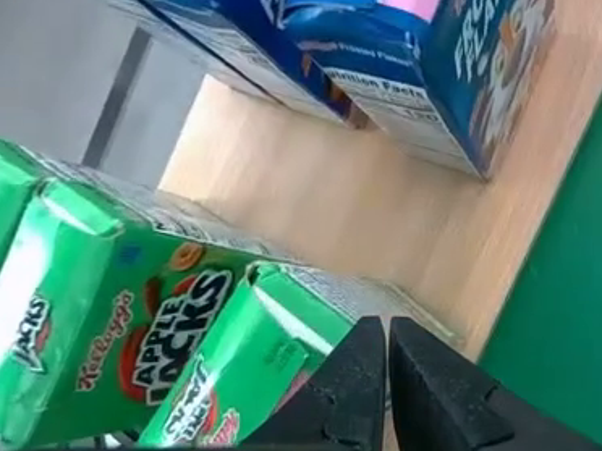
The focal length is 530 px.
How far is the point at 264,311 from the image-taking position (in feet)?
0.40

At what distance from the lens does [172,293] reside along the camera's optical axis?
173mm

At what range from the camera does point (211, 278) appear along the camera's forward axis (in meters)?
0.18

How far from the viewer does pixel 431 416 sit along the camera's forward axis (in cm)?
7.0

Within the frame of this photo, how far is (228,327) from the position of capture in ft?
0.41

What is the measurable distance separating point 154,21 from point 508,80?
0.13 m

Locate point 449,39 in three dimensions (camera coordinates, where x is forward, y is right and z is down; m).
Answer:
(0.126, 0.036, -0.045)

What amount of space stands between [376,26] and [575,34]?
141 millimetres

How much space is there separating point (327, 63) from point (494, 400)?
0.11 meters

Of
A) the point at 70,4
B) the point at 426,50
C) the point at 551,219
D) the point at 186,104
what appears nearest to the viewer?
the point at 426,50

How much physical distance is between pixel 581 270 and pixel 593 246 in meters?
0.01

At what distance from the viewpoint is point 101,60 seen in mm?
1637

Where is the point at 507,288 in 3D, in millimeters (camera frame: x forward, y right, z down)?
(210, 85, 26)

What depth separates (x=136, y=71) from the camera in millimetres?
1560

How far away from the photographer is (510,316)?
0.809 feet

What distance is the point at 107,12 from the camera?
165.1 cm

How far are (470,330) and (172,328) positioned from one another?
119 mm

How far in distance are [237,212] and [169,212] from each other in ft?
0.29

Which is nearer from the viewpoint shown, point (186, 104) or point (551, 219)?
point (551, 219)

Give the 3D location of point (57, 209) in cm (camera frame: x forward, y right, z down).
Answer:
(15.6, -7.0, -0.4)

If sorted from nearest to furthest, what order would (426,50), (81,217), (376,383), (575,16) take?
(376,383) < (426,50) < (81,217) < (575,16)

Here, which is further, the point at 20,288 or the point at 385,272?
the point at 385,272
